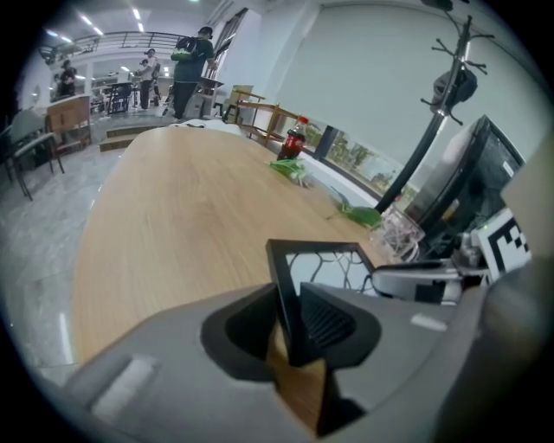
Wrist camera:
- Is the surface at <246, 115> or the surface at <300, 228> the nearer one?
- the surface at <300, 228>
- For this image, determine the depth of the surface at <200, 168>. Roughly is fine.
- 21 centimeters
- Is the surface at <193, 164> nearer than 40 centimeters to the camera or not?
- yes
- How far is the surface at <246, 115> away from the surface at <300, 228>? Roughly is fine.
- 194 centimeters
- Let me know the depth of the surface at <334, 109>. Roughly is fine.
- 92 centimeters
